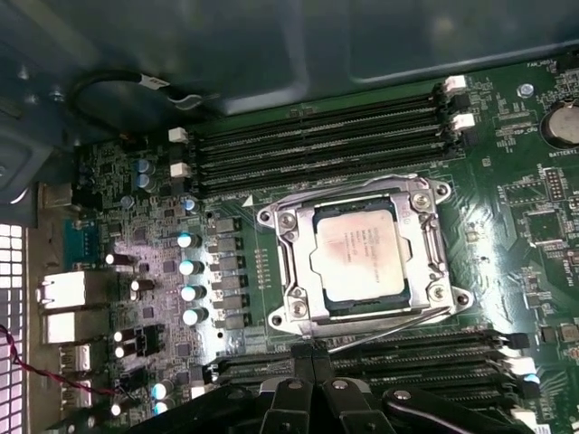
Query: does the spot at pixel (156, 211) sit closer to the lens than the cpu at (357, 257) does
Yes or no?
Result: no
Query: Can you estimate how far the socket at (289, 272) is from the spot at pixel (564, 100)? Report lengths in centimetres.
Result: 16.3 centimetres
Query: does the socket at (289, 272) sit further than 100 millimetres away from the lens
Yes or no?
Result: yes
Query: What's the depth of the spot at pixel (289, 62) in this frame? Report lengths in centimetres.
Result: 17.3 centimetres
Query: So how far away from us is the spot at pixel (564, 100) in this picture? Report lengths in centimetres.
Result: 17.8 centimetres
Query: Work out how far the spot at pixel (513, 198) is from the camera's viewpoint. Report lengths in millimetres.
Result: 181 millimetres
